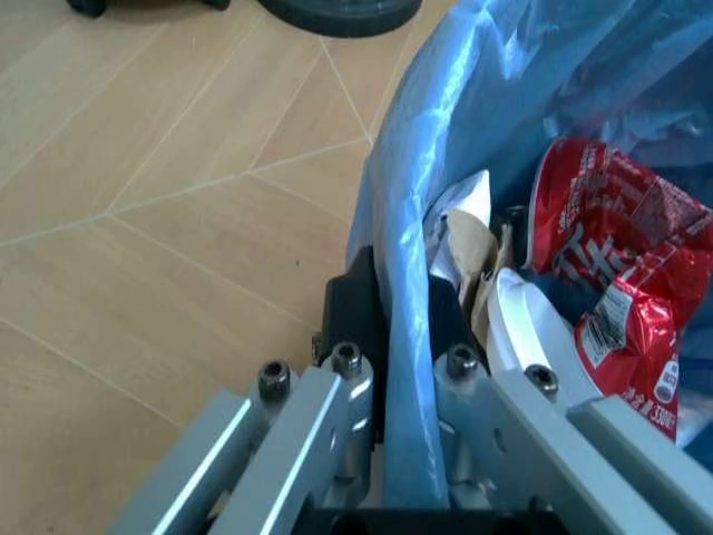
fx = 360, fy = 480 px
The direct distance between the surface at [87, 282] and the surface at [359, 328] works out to 49.0 cm.
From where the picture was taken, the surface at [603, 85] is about 14.9 cm away.
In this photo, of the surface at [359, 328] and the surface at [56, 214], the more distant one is the surface at [56, 214].
